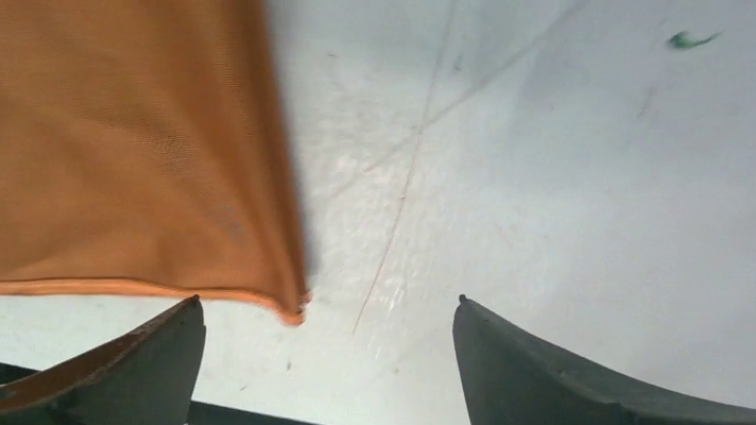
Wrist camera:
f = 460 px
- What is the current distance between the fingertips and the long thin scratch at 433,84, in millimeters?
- 80 millimeters.
